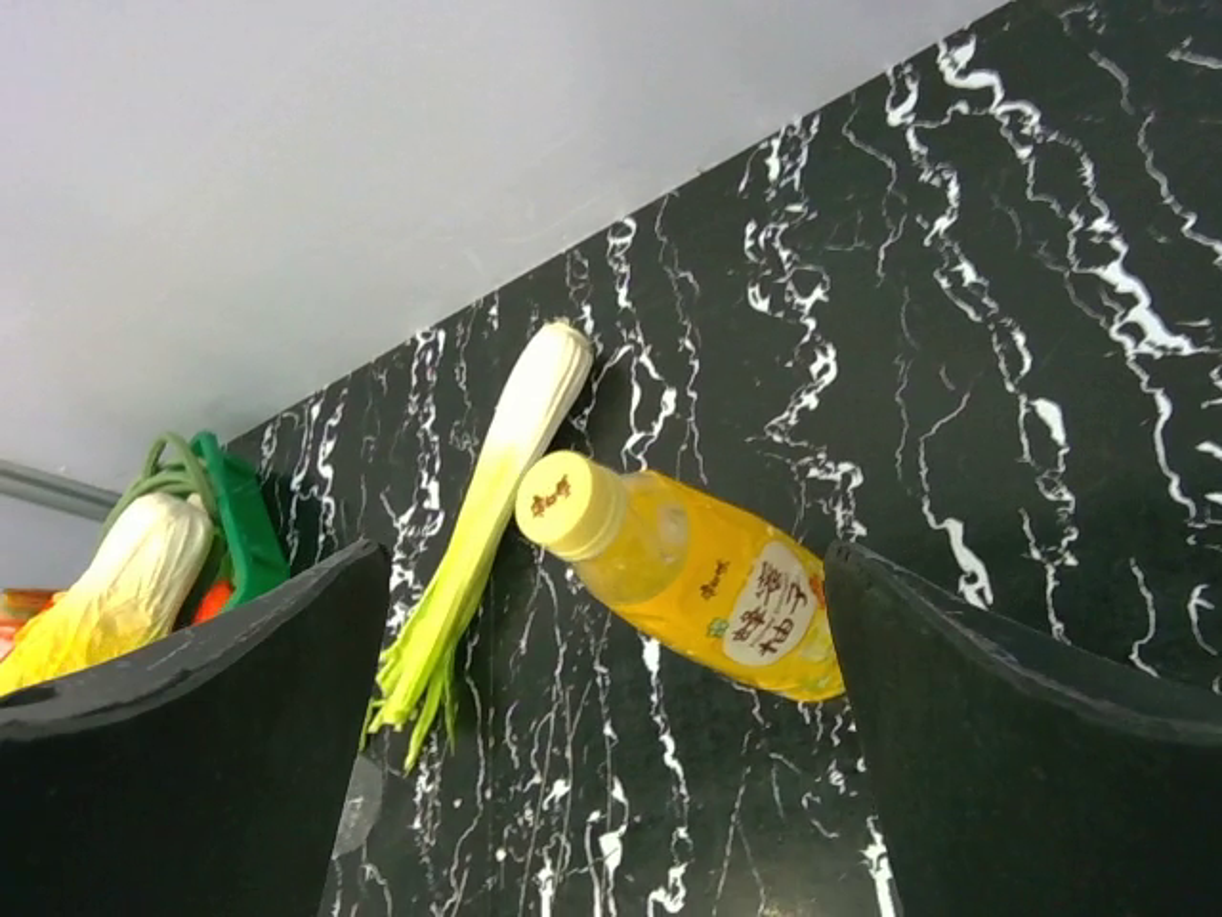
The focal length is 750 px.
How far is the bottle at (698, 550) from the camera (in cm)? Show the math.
True size ≈ 5.3 cm
Edge pixels: (658, 639), (720, 503)
Size in the image = √((720 − 658)² + (639 − 503)²) = 149 px
Distance from the camera = focal length × true size ÷ size in the image = 750 × 5.3 ÷ 149 = 26.7 cm
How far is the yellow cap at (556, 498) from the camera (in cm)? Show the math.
True size ≈ 3.2 cm
Edge pixels: (524, 481), (617, 531)
Size in the image = √((617 − 524)² + (531 − 481)²) = 106 px
Distance from the camera = focal length × true size ÷ size in the image = 750 × 3.2 ÷ 106 = 22.6 cm
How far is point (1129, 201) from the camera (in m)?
0.378
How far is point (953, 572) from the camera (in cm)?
36.1
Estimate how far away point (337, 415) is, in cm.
73.3
